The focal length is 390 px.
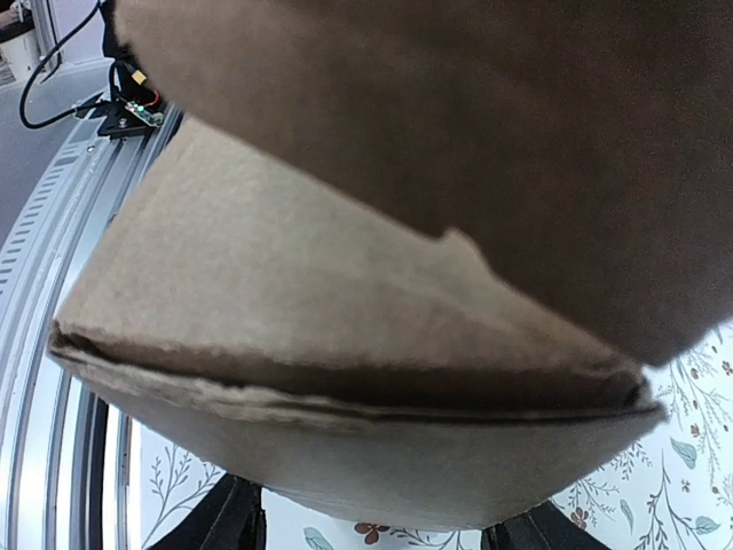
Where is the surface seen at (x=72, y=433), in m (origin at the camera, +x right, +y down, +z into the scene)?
(-0.170, 0.093, 0.167)

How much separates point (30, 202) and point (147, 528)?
0.315 m

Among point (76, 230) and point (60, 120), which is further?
point (60, 120)

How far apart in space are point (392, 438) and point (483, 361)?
0.53 inches

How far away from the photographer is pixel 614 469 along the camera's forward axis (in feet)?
0.637

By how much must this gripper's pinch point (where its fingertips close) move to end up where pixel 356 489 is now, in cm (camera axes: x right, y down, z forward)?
(-0.3, -1.5, -3.2)

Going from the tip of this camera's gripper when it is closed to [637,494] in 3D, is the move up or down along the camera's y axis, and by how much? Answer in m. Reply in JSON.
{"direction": "down", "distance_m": 0.090}

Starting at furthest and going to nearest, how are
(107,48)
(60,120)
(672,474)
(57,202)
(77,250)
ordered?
(60,120), (107,48), (57,202), (77,250), (672,474)

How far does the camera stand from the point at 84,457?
0.163 metres

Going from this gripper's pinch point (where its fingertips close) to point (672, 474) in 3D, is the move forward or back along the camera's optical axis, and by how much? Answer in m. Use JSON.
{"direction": "forward", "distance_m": 0.097}

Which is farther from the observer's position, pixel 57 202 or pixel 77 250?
pixel 57 202

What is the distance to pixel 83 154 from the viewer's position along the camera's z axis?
324 mm

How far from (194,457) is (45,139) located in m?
0.423

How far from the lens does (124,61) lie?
1.104 feet

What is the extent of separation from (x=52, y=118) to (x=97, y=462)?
43.7 centimetres

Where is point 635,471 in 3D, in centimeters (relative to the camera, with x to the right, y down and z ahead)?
(17.6, 13.1, 19.3)

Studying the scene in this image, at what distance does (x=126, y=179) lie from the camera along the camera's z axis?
306 mm

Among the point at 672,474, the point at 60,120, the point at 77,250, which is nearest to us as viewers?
the point at 672,474

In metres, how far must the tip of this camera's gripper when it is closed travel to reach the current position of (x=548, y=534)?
0.050

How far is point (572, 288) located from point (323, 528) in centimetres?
18.2

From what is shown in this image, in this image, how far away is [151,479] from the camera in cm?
16.4

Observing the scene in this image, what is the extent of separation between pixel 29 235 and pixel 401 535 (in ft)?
1.182

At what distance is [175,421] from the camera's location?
46 millimetres

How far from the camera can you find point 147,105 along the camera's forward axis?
36.5 centimetres

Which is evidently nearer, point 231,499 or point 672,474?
point 231,499

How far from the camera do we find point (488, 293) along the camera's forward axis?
4.1 centimetres

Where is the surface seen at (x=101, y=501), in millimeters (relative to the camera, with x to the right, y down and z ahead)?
(-145, 124, 153)
